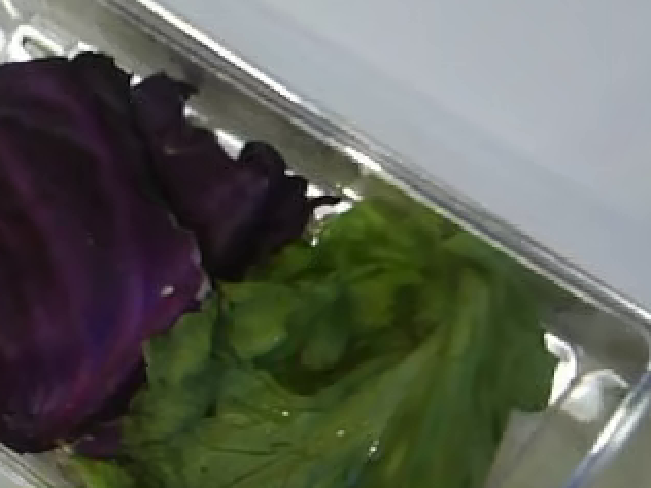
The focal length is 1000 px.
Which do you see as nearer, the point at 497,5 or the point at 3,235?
the point at 3,235

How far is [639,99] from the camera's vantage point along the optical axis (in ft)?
0.89

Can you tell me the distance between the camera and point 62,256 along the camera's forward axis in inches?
9.02

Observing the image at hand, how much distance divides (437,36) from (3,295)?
0.13 m

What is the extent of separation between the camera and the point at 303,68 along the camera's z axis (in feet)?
0.91

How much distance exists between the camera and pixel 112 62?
10.10 inches

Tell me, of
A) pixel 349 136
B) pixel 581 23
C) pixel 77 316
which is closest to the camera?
pixel 77 316

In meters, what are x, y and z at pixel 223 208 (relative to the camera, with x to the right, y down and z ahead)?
(-0.024, -0.008, 0.239)

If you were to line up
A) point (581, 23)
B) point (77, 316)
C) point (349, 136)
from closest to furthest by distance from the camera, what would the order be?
point (77, 316) < point (349, 136) < point (581, 23)

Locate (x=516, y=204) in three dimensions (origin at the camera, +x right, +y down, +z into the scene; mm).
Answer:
(49, -10, 270)

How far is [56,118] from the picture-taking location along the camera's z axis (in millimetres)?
242

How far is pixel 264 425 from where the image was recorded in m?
0.24

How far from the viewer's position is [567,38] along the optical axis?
275mm

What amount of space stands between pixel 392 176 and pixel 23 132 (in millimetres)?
90

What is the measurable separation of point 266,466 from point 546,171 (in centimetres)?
10.6

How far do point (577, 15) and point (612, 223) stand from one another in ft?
0.18

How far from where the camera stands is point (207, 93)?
253 mm

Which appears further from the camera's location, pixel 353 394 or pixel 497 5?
pixel 497 5

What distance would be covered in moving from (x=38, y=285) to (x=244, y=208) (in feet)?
0.17

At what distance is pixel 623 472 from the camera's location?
0.852 ft

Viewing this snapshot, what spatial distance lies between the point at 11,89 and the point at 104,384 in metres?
0.08

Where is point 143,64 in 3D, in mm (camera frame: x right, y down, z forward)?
(-47, -47, 261)

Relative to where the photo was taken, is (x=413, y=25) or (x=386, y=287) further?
(x=413, y=25)
